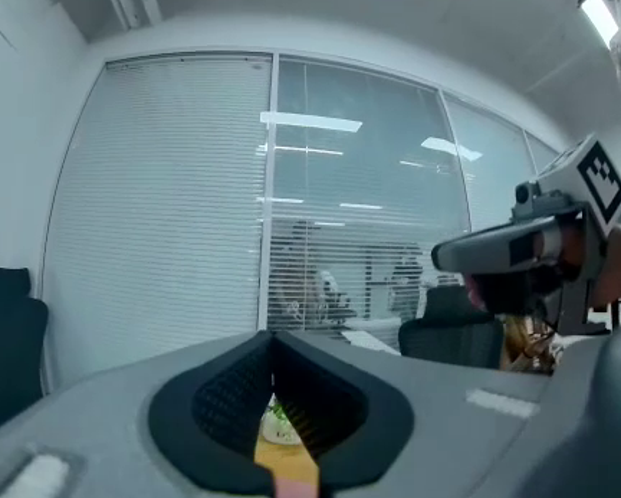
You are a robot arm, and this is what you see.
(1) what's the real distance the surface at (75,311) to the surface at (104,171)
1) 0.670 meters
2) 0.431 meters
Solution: 1) 0.670 meters
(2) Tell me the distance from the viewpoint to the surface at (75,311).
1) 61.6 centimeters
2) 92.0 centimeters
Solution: 1) 61.6 centimeters
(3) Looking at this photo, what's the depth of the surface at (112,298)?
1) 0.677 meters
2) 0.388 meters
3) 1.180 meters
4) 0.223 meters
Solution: 1) 0.677 meters
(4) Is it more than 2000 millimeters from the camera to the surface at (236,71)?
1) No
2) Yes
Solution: 1) No
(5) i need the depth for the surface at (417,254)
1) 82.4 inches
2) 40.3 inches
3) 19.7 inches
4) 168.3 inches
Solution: 2) 40.3 inches
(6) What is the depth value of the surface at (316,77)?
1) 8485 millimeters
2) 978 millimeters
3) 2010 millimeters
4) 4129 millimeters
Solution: 2) 978 millimeters
